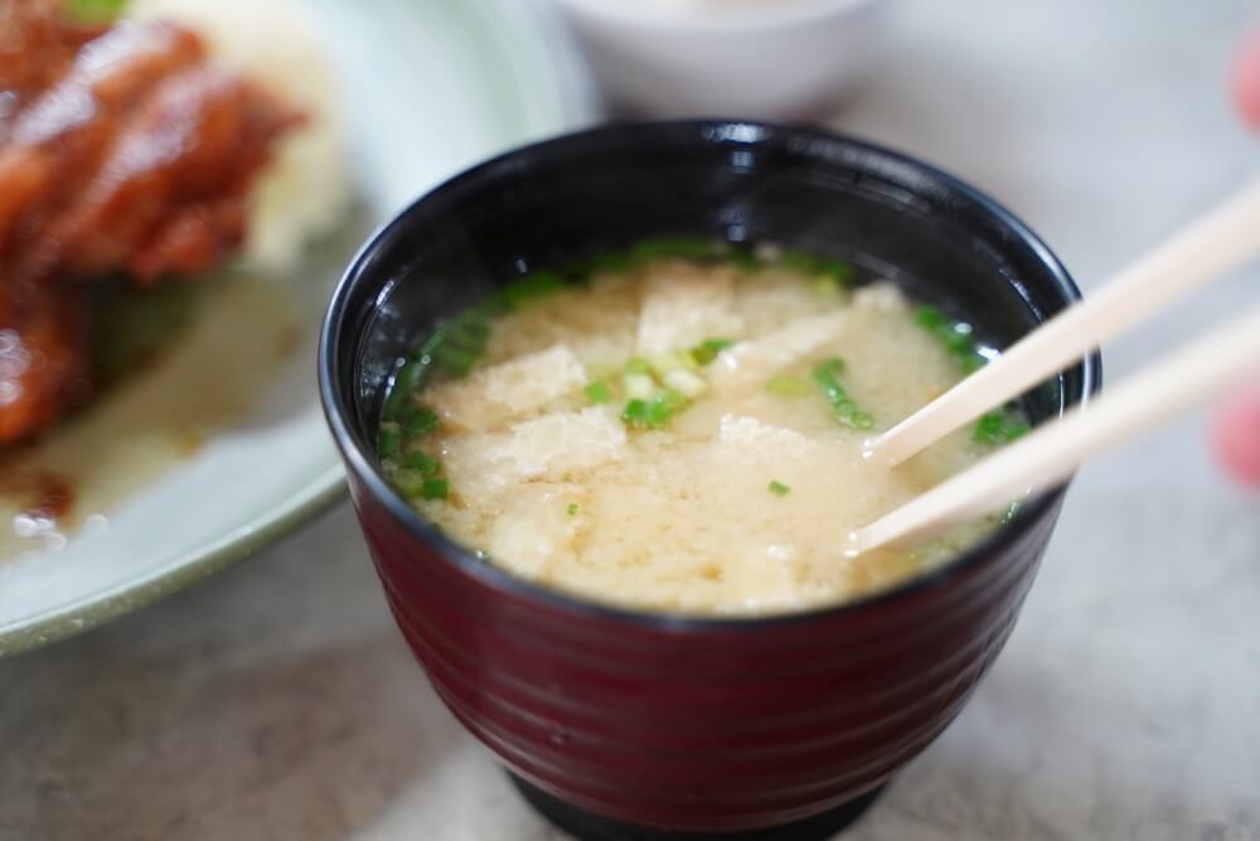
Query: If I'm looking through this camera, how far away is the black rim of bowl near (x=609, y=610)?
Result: 9.5 inches
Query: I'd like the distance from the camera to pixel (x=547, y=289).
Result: 13.1 inches
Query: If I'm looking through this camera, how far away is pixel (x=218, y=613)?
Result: 13.2 inches
